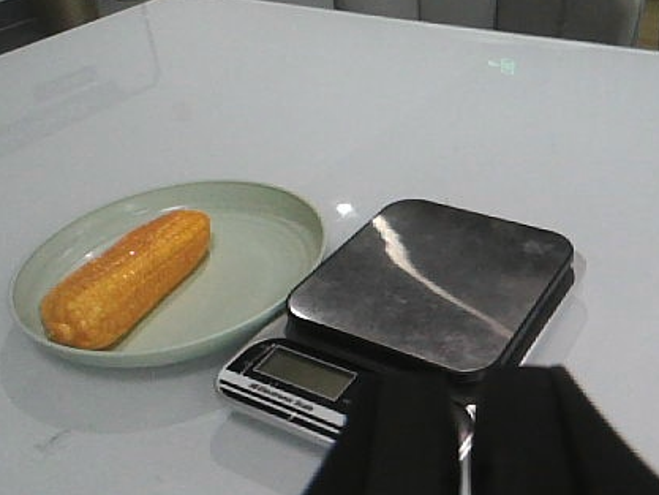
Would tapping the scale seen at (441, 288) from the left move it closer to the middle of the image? No
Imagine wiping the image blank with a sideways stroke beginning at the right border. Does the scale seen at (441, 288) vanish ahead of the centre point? Yes
